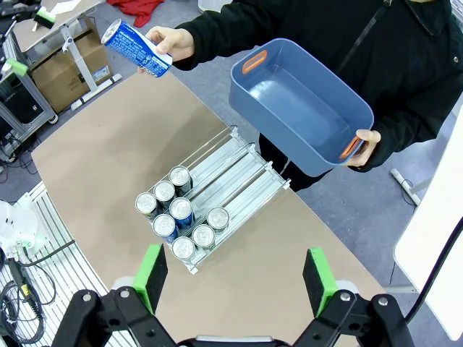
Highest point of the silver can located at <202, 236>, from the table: 5.6 inches
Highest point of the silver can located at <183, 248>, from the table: 5.7 inches
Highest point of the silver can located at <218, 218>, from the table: 5.6 inches
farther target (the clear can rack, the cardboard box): the cardboard box
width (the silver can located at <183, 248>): 2.0 inches
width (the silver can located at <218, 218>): 2.0 inches
